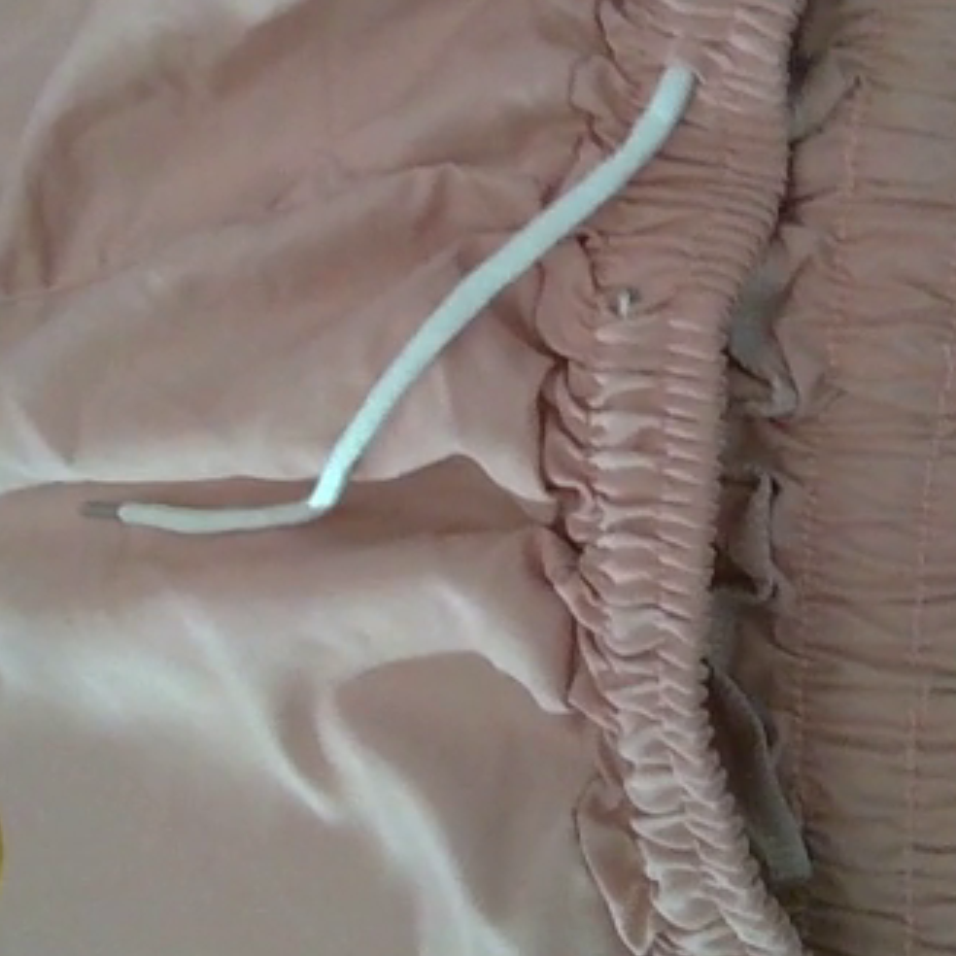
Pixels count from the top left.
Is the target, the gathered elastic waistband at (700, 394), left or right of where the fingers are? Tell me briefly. Right, no doubt.
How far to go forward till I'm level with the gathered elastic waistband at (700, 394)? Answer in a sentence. The gathered elastic waistband at (700, 394) is 10.2 cm ahead.
